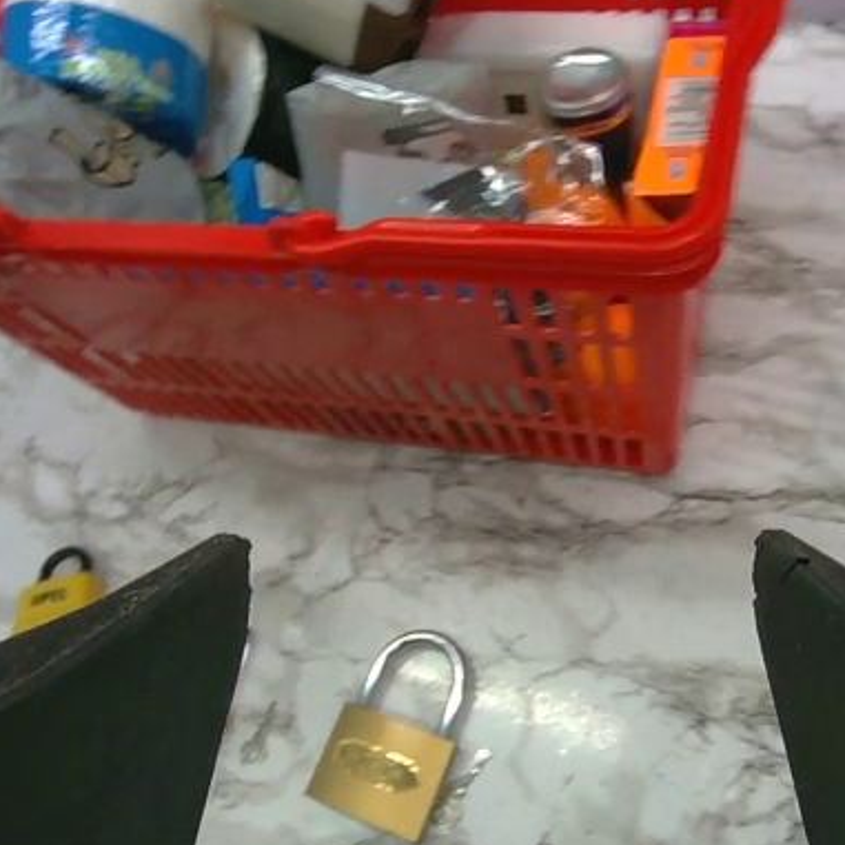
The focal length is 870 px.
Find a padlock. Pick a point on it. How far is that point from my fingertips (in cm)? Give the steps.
Where the fingertips would meet: at (498, 550), depth ≈ 14.9 cm
Padlock: at (382, 768), depth ≈ 43.8 cm
Forward = object depth − fingertip depth = 43.8 − 14.9 = 28.9 cm
Right of the fingertips ≈ -7.0 cm
Down from the fingertips ≈ 14.9 cm
Distance = √(forward² + right² + down²) = √(28.9² + (-7.0)² + 14.9²) = 33.3 cm
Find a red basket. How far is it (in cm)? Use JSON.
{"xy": [511, 340], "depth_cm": 37.5}
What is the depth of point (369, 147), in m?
0.43
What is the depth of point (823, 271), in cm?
54.6
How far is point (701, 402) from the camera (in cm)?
51.9
